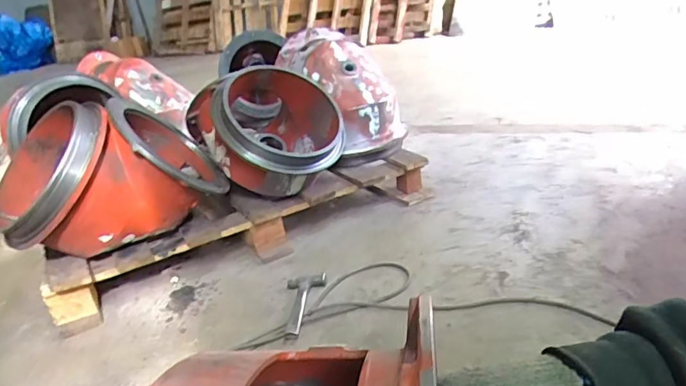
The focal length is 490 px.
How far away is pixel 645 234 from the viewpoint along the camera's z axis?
102.3cm

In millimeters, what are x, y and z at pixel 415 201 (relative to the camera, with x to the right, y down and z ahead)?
(197, 22, 1315)

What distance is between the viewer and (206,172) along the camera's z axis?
133.5cm

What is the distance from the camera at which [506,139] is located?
1.472 meters

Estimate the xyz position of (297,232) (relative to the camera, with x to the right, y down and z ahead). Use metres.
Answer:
(-0.121, 0.106, 1.307)

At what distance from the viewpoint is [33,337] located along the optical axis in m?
1.068

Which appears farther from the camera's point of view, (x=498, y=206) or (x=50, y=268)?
(x=498, y=206)

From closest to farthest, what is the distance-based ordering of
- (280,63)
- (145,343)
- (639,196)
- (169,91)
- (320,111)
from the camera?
(145,343) → (639,196) → (320,111) → (280,63) → (169,91)

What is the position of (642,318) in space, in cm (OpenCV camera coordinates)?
(15.6, 6.6, 24.7)

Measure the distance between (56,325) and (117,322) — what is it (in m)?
0.135

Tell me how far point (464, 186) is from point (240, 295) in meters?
0.659

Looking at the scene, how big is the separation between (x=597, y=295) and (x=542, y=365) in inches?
29.63

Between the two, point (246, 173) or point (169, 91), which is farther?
point (169, 91)

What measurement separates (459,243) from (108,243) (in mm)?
797

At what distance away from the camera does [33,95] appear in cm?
137.2

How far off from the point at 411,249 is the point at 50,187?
2.589ft

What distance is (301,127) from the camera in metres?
1.390

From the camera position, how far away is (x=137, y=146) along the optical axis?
40.85 inches

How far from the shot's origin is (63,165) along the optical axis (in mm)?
1041

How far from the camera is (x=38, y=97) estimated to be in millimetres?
1377

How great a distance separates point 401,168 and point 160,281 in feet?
2.206

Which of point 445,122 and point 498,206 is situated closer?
point 498,206

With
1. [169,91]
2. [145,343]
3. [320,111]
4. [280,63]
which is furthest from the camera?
[169,91]
